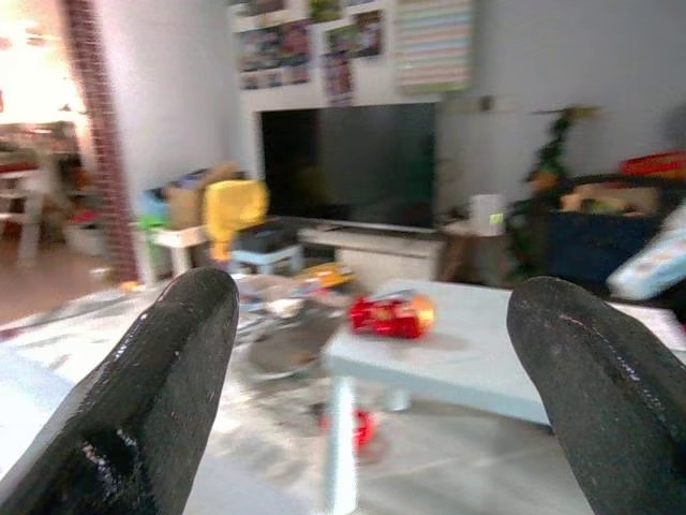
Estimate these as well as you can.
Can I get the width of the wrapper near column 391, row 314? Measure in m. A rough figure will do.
0.10 meters
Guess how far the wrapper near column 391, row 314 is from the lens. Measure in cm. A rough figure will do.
100 centimeters
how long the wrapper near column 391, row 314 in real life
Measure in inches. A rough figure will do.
8 inches
